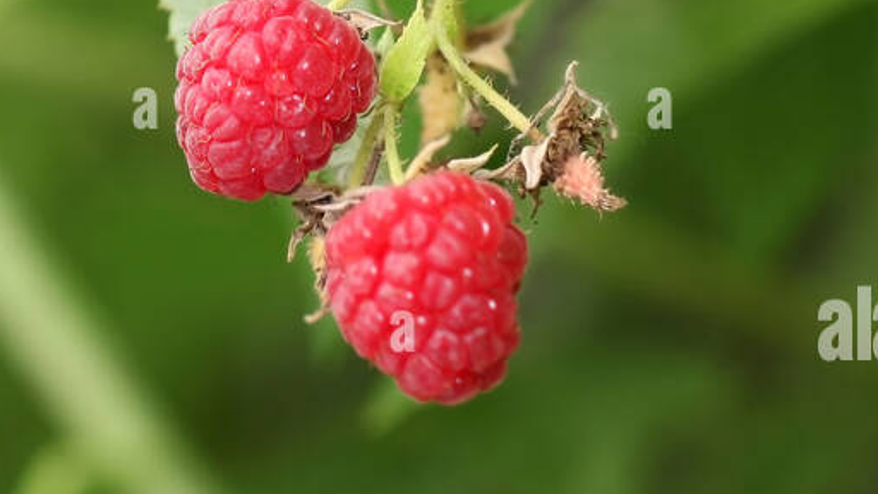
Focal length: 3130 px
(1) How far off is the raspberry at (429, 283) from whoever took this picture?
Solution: From where the picture was taken, the raspberry at (429, 283) is about 0.268 m away.
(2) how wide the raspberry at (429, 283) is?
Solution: Edge to edge, the raspberry at (429, 283) spans 0.018 m.
